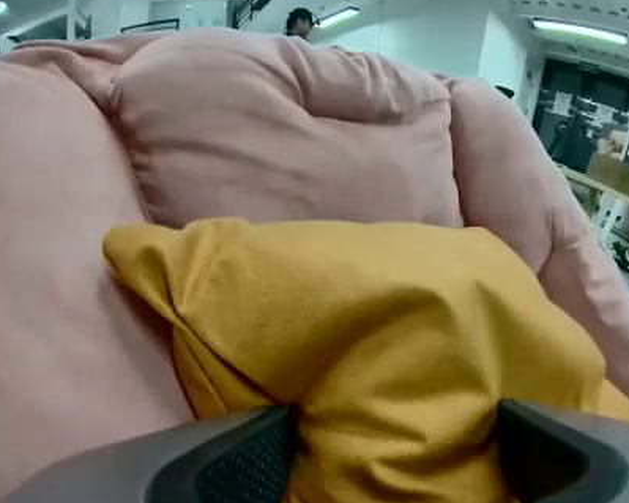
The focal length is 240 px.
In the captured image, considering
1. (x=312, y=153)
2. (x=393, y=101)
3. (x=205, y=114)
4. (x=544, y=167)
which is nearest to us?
(x=205, y=114)

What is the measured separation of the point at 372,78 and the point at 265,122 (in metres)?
0.107

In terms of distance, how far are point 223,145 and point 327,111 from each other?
81 millimetres

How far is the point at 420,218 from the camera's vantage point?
23.1 centimetres

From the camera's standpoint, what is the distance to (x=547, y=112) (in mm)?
2763

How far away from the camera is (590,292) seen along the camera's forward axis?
0.173 meters

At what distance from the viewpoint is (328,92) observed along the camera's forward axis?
0.552 ft

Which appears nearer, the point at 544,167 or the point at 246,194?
the point at 246,194

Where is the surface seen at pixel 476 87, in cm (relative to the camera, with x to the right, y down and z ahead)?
(22.3, -26.7, 28.0)

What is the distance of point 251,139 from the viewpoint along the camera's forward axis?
144 mm

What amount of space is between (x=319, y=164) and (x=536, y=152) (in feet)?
1.059

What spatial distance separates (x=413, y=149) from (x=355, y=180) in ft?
0.294

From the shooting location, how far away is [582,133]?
228.8 centimetres

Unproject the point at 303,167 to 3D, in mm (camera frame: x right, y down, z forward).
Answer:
(-8, -54, 158)

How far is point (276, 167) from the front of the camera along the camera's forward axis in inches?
5.92

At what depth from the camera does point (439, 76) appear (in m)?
0.294

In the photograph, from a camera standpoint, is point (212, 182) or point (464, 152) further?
point (464, 152)
